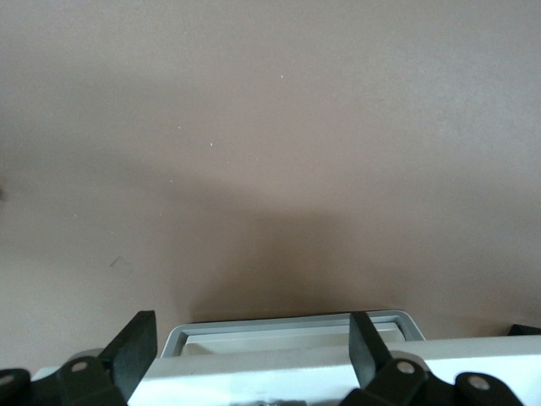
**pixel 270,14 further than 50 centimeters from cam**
no

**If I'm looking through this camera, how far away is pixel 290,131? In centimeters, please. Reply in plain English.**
The camera sees pixel 290,131 at a depth of 32.7 centimeters.

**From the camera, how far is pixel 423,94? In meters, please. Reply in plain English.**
Relative to the camera, pixel 423,94 sits at a depth of 0.313 meters.

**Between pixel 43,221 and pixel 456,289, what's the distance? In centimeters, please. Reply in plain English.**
The segment joining pixel 43,221 and pixel 456,289 has a length of 48.4 centimeters.

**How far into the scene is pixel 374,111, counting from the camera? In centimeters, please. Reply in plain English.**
Pixel 374,111 has a depth from the camera of 31.9 centimeters.

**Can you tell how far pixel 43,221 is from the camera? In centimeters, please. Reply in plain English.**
Along the camera's viewing axis, pixel 43,221 is 36.8 centimeters out.

